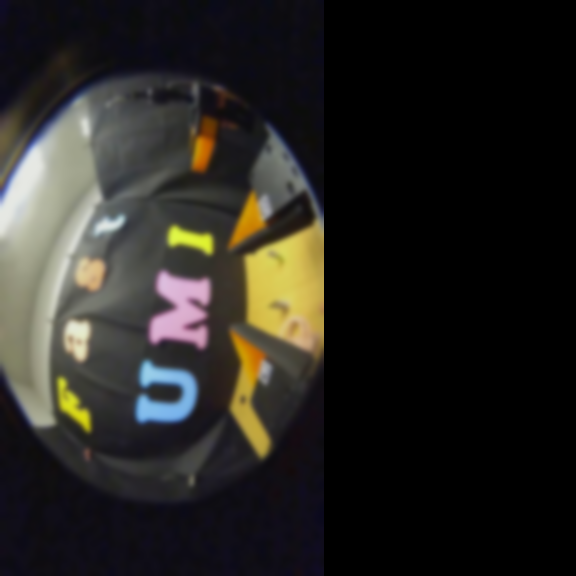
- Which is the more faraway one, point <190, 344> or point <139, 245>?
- Point <139, 245>.
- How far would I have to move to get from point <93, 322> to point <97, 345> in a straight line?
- 4.8 inches.
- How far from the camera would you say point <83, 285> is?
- 29.3 inches.
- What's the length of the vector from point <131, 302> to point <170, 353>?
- 12.7 inches.
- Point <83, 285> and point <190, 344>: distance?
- 29.3 inches.
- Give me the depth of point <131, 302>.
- 27.0 inches.
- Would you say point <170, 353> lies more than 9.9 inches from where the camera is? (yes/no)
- Yes.
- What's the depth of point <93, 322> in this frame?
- 25.8 inches.
